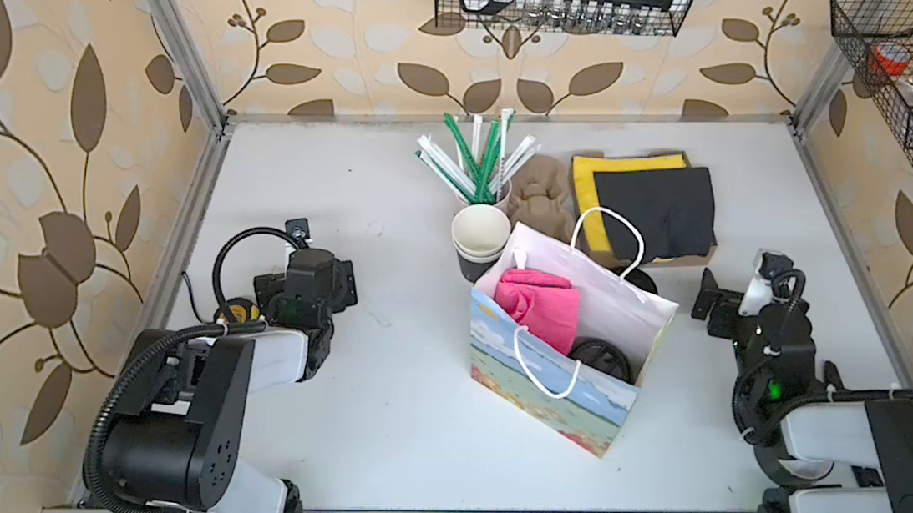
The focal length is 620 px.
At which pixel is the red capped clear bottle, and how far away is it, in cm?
(886, 54), 88.2 cm
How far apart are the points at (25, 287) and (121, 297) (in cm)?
23.4
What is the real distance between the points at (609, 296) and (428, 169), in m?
0.323
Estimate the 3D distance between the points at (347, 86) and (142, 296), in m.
0.520
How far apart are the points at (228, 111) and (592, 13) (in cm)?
78.2
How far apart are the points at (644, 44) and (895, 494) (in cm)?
82.2
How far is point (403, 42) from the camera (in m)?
1.123
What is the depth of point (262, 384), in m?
0.591
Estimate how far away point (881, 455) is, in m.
0.488
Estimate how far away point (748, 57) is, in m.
1.133
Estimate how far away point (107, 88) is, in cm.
92.1
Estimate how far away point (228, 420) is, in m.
0.477
